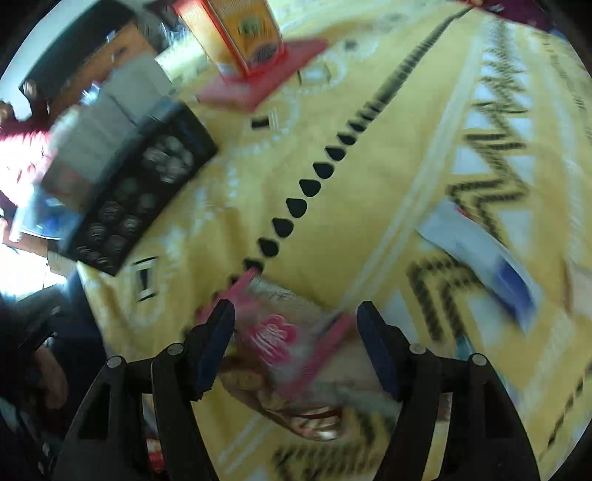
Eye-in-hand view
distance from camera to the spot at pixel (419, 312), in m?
0.125
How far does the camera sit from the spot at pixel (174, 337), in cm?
16.0
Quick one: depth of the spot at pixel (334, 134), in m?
0.188
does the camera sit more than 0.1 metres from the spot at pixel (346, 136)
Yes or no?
Yes.
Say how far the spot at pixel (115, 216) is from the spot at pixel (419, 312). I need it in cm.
26.6
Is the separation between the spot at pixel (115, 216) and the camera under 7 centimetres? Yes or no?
No.
